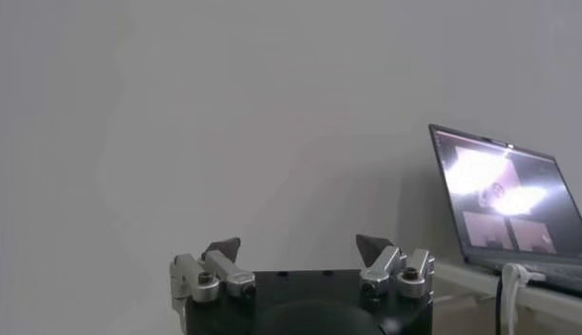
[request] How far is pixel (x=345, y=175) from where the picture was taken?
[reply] 60.6 centimetres
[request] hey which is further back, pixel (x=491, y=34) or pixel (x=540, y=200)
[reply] pixel (x=491, y=34)
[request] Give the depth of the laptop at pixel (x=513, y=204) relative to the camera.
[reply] 57.3 centimetres
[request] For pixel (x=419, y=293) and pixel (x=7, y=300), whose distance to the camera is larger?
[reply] pixel (x=7, y=300)
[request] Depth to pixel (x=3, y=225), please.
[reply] 45.2 centimetres
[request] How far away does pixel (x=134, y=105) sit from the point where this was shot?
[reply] 50.6 centimetres
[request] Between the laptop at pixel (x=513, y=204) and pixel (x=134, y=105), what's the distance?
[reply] 68.8 centimetres
